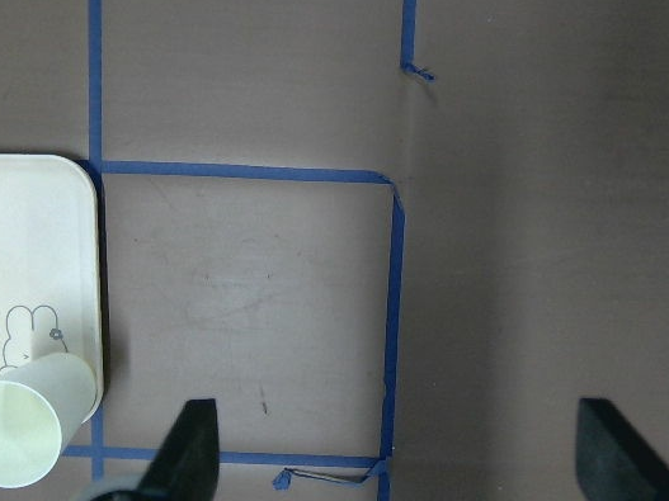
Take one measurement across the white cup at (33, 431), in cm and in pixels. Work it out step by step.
Actual span ≈ 7.5 cm
Opposite edges: (5, 372), (51, 469)
Span in pixels = √((51 - 5)² + (469 - 372)²) = 107 px
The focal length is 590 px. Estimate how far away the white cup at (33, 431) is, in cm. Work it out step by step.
Distance = focal length × actual span / span in pixels = 590 × 7.5 / 107 = 41.4 cm
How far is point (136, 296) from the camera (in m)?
0.48
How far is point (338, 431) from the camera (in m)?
0.49
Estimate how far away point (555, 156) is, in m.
0.46
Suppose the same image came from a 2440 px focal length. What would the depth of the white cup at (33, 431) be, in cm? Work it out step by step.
Distance = focal length × actual span / span in pixels = 2440 × 7.5 / 107 = 171.0 cm
